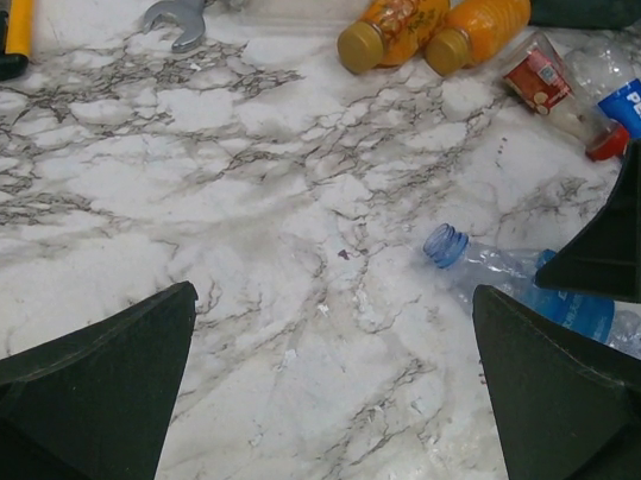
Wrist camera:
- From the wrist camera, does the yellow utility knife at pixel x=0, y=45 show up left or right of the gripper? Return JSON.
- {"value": "left"}
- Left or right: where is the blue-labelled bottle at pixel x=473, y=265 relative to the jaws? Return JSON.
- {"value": "right"}
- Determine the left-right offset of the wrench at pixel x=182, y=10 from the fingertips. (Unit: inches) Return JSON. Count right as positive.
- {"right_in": -5}
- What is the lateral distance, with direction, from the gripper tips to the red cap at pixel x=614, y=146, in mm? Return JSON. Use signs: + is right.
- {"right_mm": 276}
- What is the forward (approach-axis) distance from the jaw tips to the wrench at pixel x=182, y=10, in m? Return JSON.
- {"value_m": 0.32}
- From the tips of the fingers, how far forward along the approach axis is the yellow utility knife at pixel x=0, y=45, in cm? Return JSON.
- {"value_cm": 22}
